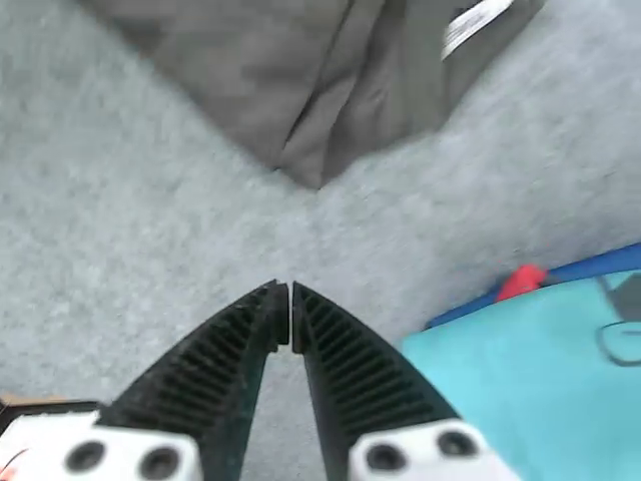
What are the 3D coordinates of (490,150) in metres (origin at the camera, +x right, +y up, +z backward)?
(0.081, 0.039, -0.210)

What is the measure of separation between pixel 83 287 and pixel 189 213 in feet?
0.230

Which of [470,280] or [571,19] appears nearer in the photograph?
[571,19]

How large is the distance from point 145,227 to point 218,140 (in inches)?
2.26

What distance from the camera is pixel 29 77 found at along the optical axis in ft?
0.637

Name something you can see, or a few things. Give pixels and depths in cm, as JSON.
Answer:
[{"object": "teal shirt", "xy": [541, 381], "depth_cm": 19.7}]

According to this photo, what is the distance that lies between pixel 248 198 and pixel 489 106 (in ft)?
0.382

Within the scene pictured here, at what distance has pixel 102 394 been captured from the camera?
0.261 metres

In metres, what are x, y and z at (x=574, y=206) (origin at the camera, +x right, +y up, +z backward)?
(0.126, 0.014, -0.221)

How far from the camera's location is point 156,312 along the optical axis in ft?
0.788

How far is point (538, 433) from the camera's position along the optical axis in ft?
0.663

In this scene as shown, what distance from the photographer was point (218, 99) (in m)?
0.199

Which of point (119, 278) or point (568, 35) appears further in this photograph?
point (119, 278)

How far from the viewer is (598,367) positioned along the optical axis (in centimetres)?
19.3

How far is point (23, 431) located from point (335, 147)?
9.42 inches

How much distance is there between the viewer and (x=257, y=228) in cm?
22.2

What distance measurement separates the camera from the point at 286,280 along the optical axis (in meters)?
0.234
